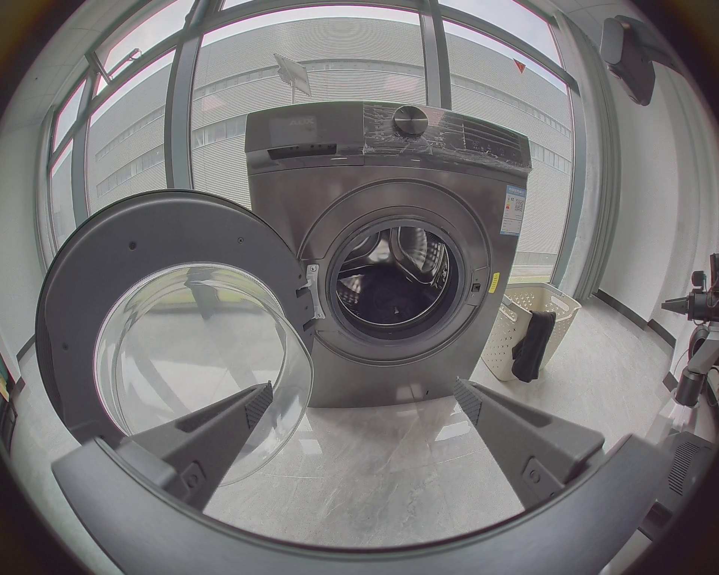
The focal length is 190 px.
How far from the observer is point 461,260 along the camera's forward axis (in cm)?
39.2

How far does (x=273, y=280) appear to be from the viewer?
0.286m

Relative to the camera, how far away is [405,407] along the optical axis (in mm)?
612

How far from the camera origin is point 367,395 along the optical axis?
57.2 centimetres

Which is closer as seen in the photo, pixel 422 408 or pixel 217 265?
pixel 217 265

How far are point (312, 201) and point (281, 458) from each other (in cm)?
69.4

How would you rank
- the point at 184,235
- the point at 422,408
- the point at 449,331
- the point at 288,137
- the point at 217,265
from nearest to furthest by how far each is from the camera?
the point at 184,235 < the point at 217,265 < the point at 288,137 < the point at 449,331 < the point at 422,408

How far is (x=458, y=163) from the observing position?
297mm

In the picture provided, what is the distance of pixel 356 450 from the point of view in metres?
0.479

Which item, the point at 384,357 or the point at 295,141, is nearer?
the point at 295,141

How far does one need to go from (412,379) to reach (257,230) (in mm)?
563

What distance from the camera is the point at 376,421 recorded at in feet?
1.864

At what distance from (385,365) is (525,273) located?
1649 millimetres

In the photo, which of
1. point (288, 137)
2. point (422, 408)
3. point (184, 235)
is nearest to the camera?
point (184, 235)

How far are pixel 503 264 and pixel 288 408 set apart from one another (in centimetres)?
53.5

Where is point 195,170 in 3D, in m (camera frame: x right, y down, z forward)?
(-0.987, -0.701, 0.840)

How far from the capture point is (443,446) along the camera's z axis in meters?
0.468

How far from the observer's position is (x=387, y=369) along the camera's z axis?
520 mm

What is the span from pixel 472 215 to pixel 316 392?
635 millimetres

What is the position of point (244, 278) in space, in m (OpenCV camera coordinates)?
(-0.156, -0.012, 0.240)

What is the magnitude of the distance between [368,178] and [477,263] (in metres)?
0.303

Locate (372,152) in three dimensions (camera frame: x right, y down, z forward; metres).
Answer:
(0.022, -0.227, 0.287)

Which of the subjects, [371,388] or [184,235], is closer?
[184,235]
